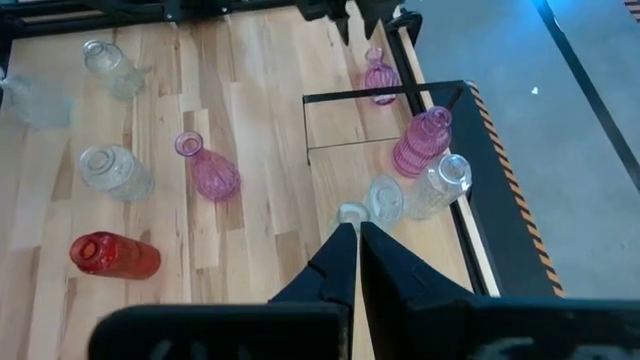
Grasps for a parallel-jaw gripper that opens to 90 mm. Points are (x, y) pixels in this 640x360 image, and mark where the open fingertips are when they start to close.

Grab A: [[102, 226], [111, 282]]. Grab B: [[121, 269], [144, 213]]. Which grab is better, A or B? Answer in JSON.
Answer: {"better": "A", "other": "slips"}

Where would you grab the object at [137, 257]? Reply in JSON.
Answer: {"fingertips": [[93, 284], [119, 225]]}

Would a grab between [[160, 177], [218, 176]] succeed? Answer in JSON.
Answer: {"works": false, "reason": "slips"}

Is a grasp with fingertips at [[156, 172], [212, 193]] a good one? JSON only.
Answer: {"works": false, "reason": "misses"}

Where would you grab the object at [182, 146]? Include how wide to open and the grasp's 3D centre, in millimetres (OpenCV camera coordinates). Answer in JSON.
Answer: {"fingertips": [[181, 171], [218, 146]], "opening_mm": 56, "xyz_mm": [-165, -28, 426]}

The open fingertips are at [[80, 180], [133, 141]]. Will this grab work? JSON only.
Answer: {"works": true}

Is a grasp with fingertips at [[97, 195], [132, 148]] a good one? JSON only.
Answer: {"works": true}

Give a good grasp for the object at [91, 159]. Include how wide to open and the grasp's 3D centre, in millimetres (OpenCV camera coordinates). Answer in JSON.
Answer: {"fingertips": [[92, 196], [136, 147]], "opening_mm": 90, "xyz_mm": [-305, -13, 465]}

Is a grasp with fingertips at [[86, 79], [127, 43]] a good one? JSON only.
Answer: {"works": true}

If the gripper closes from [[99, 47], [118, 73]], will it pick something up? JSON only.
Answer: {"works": true}

